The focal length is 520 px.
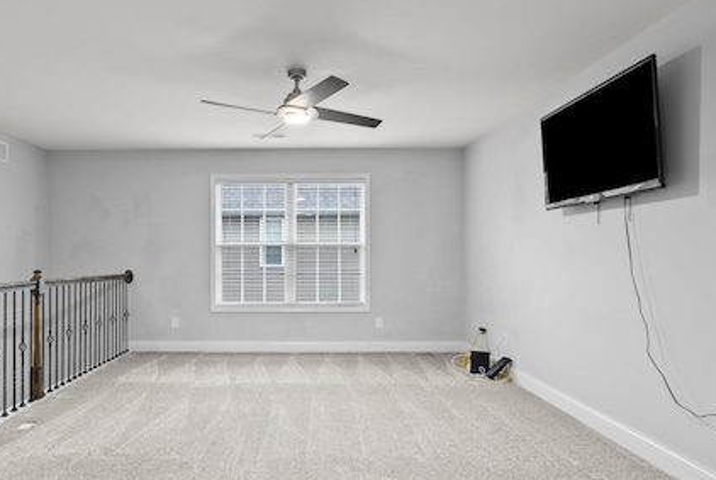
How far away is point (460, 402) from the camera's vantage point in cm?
415

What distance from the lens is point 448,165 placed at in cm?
639

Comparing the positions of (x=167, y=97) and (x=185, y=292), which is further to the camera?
(x=185, y=292)

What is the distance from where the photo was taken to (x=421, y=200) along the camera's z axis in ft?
20.9

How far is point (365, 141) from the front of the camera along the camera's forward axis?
5.84 m

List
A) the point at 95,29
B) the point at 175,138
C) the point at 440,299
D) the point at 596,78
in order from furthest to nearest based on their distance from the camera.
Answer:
1. the point at 440,299
2. the point at 175,138
3. the point at 596,78
4. the point at 95,29

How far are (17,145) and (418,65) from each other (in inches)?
172

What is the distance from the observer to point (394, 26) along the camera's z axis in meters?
2.97

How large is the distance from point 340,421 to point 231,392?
44.4 inches

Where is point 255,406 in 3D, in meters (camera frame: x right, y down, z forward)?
(-0.79, 1.27, 3.82)

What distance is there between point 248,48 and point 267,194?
3190mm

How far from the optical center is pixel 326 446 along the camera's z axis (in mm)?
3045

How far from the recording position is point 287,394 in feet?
13.8

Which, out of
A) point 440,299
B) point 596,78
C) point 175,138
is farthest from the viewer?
point 440,299

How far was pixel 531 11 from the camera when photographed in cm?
289

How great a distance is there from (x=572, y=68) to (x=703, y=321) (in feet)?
6.24

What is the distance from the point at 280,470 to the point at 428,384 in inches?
90.7

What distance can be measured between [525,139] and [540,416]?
2.33 m

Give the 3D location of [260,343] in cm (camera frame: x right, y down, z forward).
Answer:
(-119, 125, 607)

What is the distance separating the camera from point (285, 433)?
3.25 m

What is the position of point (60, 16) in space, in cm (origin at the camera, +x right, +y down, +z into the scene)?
(-158, -119, 261)

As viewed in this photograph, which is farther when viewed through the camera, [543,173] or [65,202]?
[65,202]

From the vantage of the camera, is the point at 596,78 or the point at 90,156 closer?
the point at 596,78
